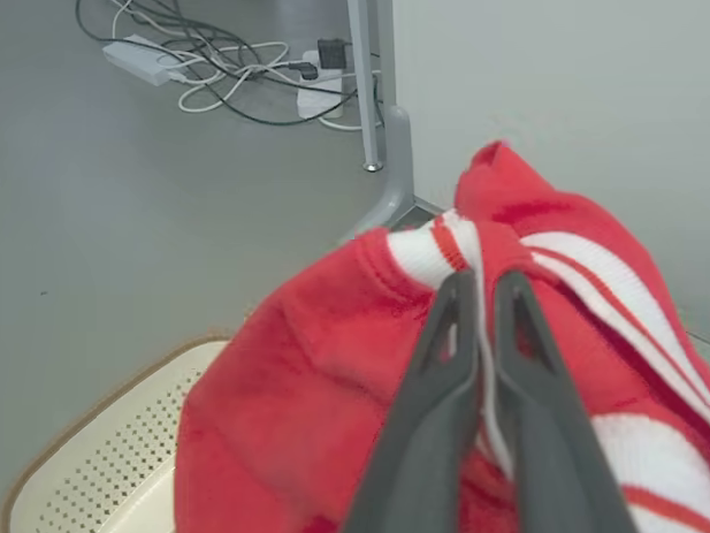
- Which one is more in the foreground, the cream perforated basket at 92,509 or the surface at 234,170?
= cream perforated basket at 92,509
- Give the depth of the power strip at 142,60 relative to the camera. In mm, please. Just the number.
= 1387
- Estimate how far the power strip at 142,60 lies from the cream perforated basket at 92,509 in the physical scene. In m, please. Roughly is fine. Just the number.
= 1.04
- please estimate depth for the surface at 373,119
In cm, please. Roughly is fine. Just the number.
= 93
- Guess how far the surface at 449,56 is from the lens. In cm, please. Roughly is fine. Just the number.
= 72
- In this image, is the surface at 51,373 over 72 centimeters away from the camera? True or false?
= true
